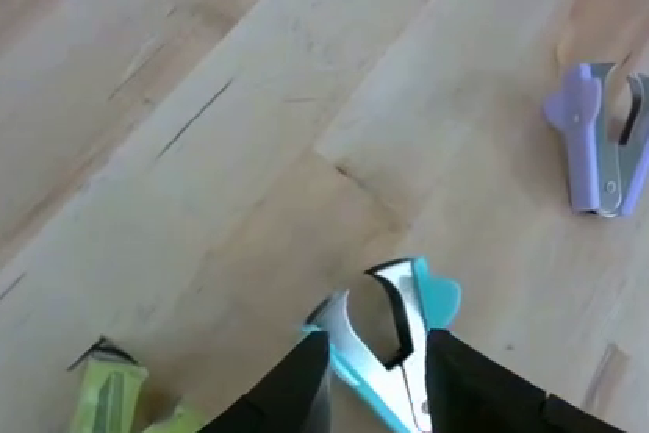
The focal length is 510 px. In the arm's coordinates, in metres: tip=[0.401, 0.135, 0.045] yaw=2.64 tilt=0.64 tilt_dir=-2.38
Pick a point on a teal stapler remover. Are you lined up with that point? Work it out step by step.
Teal stapler remover: pixel (387, 366)
Spot straight below the gripper: (347, 371)
Error right in the image ~ 0.014 m
Error up in the image ~ 0.002 m
Image right, in the arm's axes = (cos(yaw), sin(yaw)) = (cos(2.64), sin(2.64)) = (-0.877, 0.481)
Image up, in the arm's axes = (-sin(yaw), cos(yaw)) = (-0.481, -0.877)
Move = error right * image right + error up * image up = 0.014 * (-0.877, 0.481) + 0.002 * (-0.481, -0.877) = (-0.013, 0.005) m
Goal = tip + move = (0.401, 0.135) + (-0.013, 0.005) = (0.388, 0.140) m
Distance to move = sqrt((-0.013)**2 + 0.005**2) = 0.014 m
Lined up (within 0.02 m)? 0.014 < 0.02, so yes
